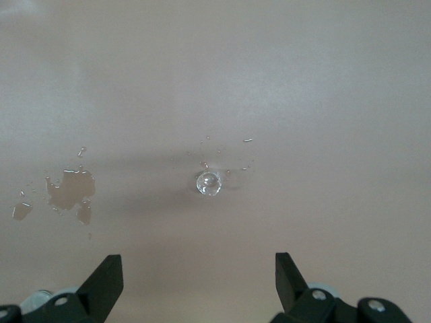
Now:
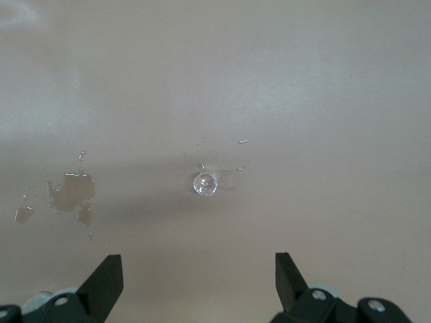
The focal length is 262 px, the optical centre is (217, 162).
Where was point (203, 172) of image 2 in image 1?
[207, 171]
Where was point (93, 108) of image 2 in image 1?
[94, 103]
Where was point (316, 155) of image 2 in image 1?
[323, 155]
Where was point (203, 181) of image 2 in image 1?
[206, 180]
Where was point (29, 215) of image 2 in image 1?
[27, 212]
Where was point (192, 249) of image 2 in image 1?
[194, 249]
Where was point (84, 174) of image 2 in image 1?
[84, 171]
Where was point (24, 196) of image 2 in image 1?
[22, 193]
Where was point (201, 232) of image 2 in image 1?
[203, 232]
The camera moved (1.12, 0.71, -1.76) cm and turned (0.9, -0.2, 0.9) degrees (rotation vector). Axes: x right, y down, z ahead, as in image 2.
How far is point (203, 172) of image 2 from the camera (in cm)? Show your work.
Same point in image 1: (207, 171)
Lens distortion: small
With the camera's turn undone = (207, 171) rotated by (-0.9, 0.2, -0.9) degrees = (208, 175)
Disparity in x = 208 − 203 = 5 px, too small to triangulate
Depth ≈ 62.3 cm
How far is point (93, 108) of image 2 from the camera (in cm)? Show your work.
Same point in image 1: (94, 103)
Lens distortion: small
With the camera's turn undone = (94, 103) rotated by (-0.9, 0.2, -0.9) degrees = (95, 109)
Disparity in x = 95 − 93 = 2 px, too small to triangulate
Depth ≈ 60.9 cm
